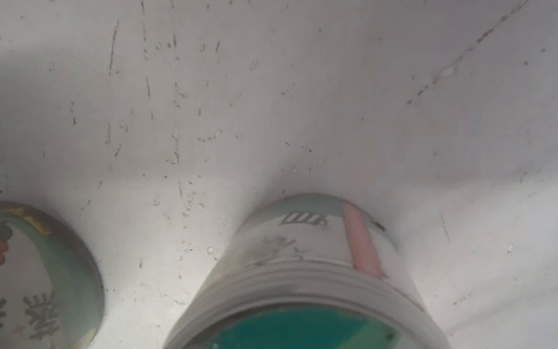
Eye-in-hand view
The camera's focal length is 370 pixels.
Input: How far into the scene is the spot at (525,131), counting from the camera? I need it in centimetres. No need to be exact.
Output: Around 15 cm.
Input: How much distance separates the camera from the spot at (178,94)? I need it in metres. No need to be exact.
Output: The camera is 0.16 m from the spot at (178,94).
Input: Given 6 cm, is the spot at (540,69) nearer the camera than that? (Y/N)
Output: N
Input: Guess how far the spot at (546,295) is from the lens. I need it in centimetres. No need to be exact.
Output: It's 16 cm away.
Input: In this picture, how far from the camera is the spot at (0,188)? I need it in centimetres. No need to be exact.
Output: It's 18 cm away.
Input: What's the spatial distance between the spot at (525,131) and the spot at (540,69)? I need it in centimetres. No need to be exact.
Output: roughly 2 cm
